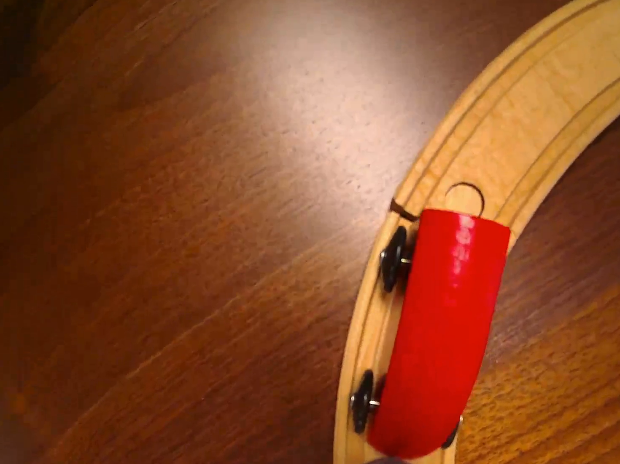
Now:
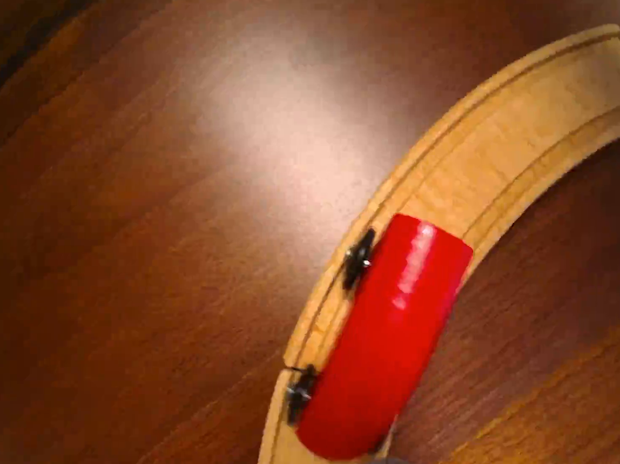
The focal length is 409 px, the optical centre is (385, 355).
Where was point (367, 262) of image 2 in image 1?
moved
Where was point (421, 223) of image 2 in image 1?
moved
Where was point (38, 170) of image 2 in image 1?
[142, 9]
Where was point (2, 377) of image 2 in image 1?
[68, 211]
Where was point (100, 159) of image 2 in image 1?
[210, 2]
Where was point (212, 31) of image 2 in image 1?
out of view
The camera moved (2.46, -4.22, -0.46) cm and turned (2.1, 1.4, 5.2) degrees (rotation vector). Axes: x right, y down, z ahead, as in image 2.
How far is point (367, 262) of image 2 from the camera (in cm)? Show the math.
In image 1: it moved, so can't triangulate
Estimated depth ≈ 12.3 cm
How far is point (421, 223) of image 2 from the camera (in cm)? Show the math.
In image 1: it moved, so can't triangulate
Estimated depth ≈ 11.3 cm
